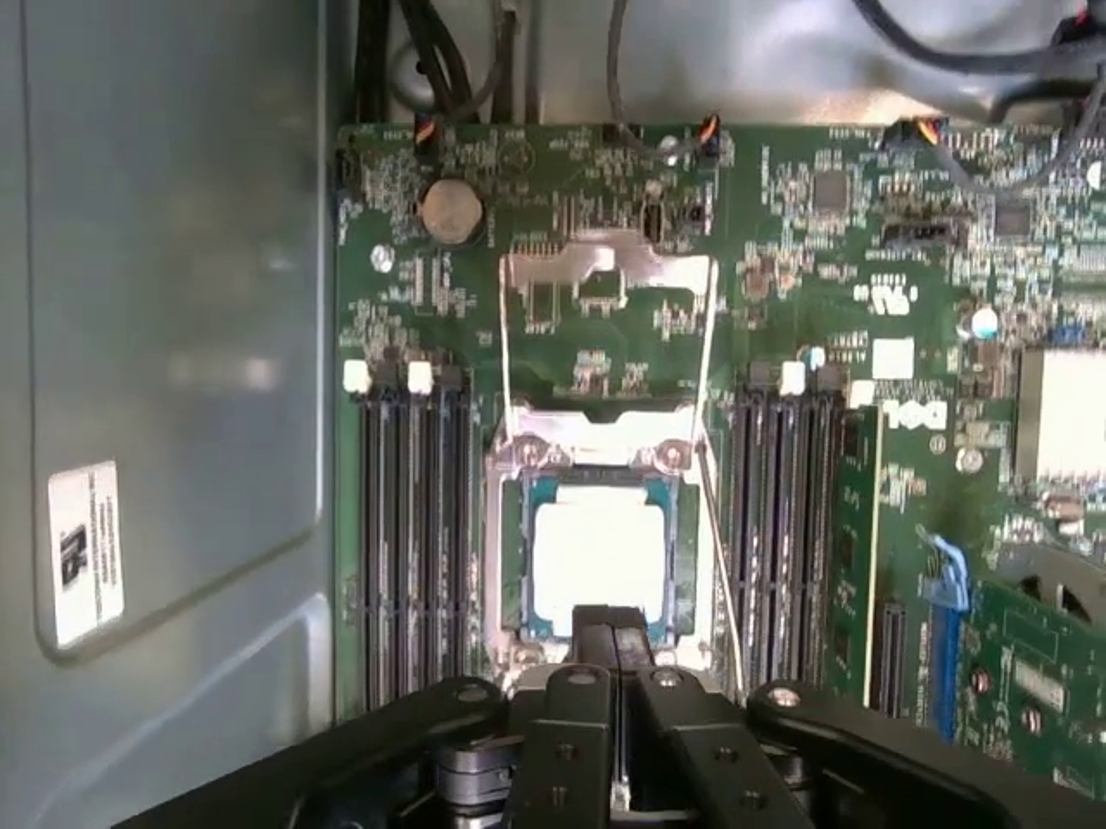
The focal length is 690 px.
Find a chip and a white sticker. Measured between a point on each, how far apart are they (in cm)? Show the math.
Chip: at (832, 185), depth: about 21.9 cm
White sticker: at (82, 496), depth: about 11.8 cm
Difference in the image plane: about 19.4 cm
Depth difference = 21.9 - 11.8 = 10.1 cm
Total distance = sqrt(difference in the image plane^2 + depth difference^2) = sqrt(19.4^2 + 10.1^2) = 21.9 cm
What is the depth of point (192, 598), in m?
0.15
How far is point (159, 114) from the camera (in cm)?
13.0
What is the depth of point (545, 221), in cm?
22.4
